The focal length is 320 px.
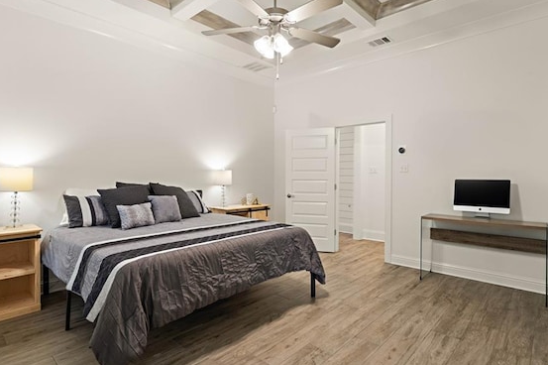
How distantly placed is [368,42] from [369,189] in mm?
2968

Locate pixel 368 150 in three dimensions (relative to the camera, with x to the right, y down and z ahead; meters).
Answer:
(1.86, -0.64, 6.41)

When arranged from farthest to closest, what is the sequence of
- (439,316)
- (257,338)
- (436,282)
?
(436,282), (439,316), (257,338)

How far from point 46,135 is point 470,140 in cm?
482

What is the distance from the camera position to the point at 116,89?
3887mm

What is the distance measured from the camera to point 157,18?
3.62 m

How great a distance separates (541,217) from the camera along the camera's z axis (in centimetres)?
347

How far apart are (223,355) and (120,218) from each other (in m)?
1.73

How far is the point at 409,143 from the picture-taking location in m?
4.40

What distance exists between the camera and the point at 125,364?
1749mm

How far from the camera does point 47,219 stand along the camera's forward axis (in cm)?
330

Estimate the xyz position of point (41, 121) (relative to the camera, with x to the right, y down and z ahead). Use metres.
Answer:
(-2.45, -0.64, 3.29)

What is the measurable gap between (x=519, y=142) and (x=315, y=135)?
264 centimetres

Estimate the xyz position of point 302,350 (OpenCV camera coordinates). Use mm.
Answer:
(204, 1207, 2259)

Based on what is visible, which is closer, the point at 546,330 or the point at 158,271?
the point at 158,271

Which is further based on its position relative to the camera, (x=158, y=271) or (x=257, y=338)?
(x=257, y=338)

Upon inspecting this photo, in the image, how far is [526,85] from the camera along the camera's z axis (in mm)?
3572

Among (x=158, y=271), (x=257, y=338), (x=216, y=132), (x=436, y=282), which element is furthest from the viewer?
(x=216, y=132)

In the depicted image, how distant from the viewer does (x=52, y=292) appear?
3.28m

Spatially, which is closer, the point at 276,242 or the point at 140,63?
the point at 276,242

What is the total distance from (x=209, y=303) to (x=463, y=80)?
3.86 metres

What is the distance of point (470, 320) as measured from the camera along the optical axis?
9.11 feet

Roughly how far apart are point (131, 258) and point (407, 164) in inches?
146
